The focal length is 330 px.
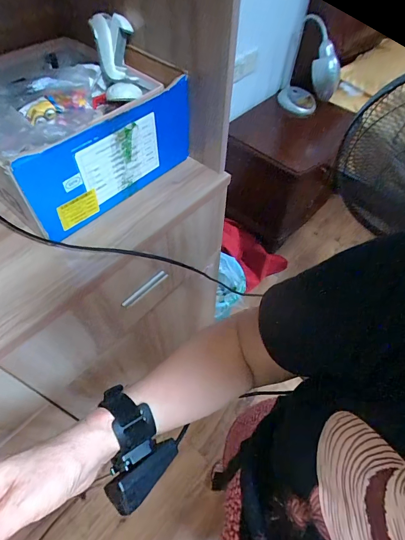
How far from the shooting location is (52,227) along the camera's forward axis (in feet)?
1.630

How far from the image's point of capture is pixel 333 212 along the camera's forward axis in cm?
162.1

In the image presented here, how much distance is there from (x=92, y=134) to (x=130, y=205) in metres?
0.135

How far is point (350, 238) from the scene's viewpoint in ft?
5.546

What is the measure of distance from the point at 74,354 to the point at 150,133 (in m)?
0.401

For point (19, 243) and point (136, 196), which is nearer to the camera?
point (19, 243)

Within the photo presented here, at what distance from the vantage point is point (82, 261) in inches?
20.27

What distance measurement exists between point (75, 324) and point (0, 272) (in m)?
0.136

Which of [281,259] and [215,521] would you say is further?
[281,259]

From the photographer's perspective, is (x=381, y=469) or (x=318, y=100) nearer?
(x=381, y=469)

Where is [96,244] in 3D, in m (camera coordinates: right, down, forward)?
(-0.164, -0.039, 0.509)

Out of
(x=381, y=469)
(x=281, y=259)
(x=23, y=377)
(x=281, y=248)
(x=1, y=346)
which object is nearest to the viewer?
(x=381, y=469)

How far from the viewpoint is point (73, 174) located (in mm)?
468

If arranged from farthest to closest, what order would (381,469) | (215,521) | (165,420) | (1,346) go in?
(215,521), (1,346), (165,420), (381,469)

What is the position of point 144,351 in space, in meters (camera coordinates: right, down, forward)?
(-0.146, 0.206, 0.834)

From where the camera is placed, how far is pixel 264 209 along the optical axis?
1.474 metres

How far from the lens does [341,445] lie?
0.233 metres

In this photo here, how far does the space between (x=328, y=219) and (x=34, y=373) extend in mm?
1477

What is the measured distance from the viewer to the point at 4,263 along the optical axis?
501 mm

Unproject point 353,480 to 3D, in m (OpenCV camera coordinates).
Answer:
(0.101, 0.141, 0.222)

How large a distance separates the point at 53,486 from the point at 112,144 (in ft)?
1.395

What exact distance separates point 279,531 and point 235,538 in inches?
4.33

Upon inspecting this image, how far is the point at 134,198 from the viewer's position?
1.870ft
